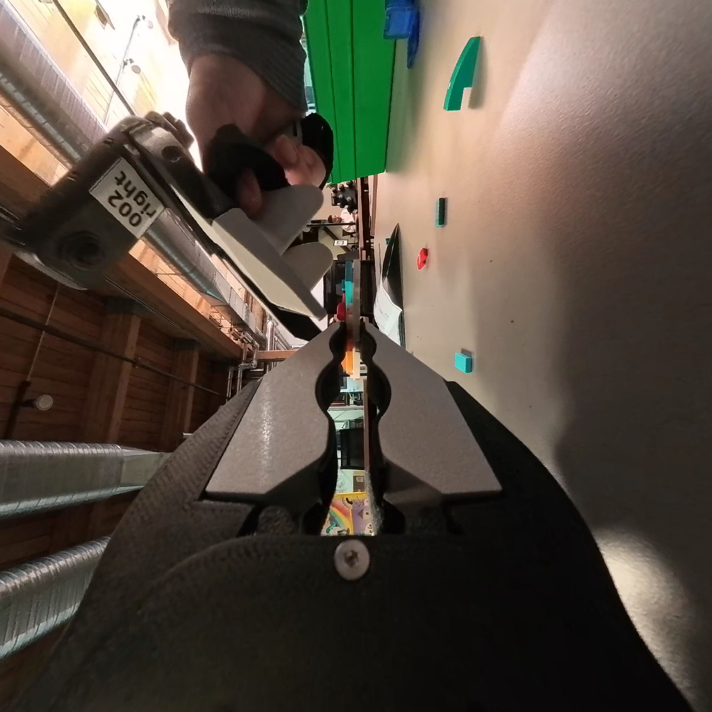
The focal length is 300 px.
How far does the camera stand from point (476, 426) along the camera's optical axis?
0.080 m

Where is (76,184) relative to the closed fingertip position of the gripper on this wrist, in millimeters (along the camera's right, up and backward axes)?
(-158, 82, -16)

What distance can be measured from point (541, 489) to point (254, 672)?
0.200 ft

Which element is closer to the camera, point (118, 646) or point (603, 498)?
point (118, 646)

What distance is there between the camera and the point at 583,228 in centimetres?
7.3

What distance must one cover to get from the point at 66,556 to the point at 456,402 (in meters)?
3.172

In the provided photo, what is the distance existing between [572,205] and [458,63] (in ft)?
0.356

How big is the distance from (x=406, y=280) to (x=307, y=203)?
19.0cm

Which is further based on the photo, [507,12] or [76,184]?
[76,184]

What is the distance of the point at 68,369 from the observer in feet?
9.144

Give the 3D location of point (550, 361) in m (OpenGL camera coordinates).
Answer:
(0.057, -0.001, -0.087)

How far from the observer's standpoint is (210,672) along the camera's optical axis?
3.9cm

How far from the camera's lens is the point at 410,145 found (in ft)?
0.928

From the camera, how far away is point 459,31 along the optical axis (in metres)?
0.150

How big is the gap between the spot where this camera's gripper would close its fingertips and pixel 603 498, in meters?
0.112

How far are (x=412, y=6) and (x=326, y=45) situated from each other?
0.147 metres

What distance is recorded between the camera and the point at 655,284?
0.184ft

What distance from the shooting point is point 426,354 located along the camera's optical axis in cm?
24.8

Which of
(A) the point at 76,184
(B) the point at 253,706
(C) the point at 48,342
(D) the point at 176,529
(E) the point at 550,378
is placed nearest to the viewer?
(B) the point at 253,706

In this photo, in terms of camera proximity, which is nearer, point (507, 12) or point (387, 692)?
point (387, 692)

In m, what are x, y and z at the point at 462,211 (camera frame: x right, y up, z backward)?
(0.055, 0.075, -0.155)

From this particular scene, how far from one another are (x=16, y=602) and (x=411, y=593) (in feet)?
9.592

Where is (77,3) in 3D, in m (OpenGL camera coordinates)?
(-2.383, 3.014, -2.555)

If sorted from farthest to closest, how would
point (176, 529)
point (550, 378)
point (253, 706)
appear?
1. point (550, 378)
2. point (176, 529)
3. point (253, 706)

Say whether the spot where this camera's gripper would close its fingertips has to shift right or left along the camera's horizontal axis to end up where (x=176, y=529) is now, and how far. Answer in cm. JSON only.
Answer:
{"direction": "left", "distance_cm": 3.5}

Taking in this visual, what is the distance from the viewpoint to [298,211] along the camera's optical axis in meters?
0.155

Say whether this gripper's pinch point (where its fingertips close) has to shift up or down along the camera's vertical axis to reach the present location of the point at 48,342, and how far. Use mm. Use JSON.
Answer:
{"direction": "up", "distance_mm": 107}
